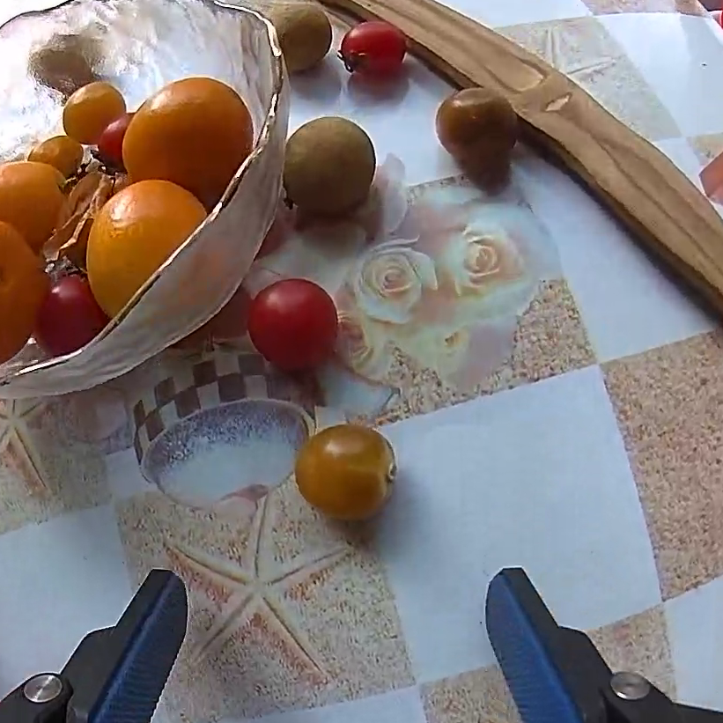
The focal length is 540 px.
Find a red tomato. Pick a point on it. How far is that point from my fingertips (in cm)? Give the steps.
Where the fingertips would meet: at (338, 590), depth ≈ 12.9 cm
Red tomato: at (291, 318), depth ≈ 11.8 cm
Forward = object depth - fingertip depth = 11.8 - 12.9 = -1.1 cm
Right of the fingertips ≈ -1.1 cm
Down from the fingertips ≈ -6.4 cm
Total distance = √(forward² + right² + down²) = √((-1.1)² + (-1.1)² + (-6.4)²) = 6.6 cm
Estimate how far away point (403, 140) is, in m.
0.140
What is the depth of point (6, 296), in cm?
10.1
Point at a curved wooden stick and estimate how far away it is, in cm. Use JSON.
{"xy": [644, 187], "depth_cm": 11.7}
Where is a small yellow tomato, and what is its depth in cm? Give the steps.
Position in the image: (345, 469)
Edge pixels: (295, 472), (394, 472)
Size in pixels = 394 - 295 = 99 px
True size ≈ 2.1 cm
Depth = focal length × true size / size in pixels = 540 × 2.1 / 99 = 11.5 cm
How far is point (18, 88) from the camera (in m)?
0.128
